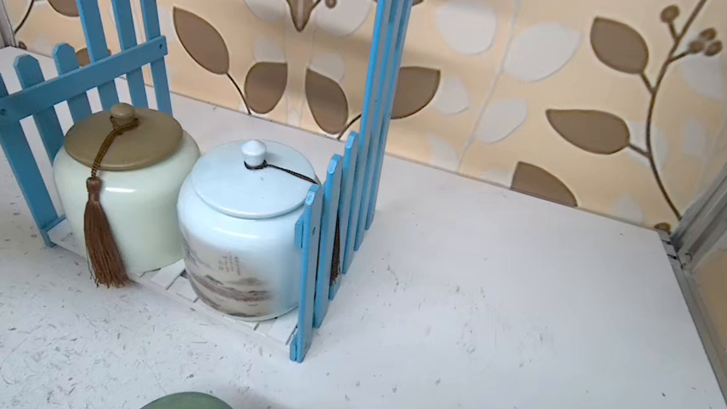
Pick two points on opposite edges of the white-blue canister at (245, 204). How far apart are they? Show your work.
Physical span ~ 13.4 cm
Edge pixels: (228, 314), (256, 139)
Apparent span = sqrt((256 - 228)**2 + (314 - 139)**2) = 177 px
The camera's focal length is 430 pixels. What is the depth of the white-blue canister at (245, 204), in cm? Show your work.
Depth = focal length * physical span / apparent span = 430 * 13.4 / 177 = 32.6 cm
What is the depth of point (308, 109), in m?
0.678
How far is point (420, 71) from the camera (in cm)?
60.2
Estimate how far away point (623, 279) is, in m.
0.497
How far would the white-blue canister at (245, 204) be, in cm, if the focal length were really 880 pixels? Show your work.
Depth = focal length * physical span / apparent span = 880 * 13.4 / 177 = 66.6 cm
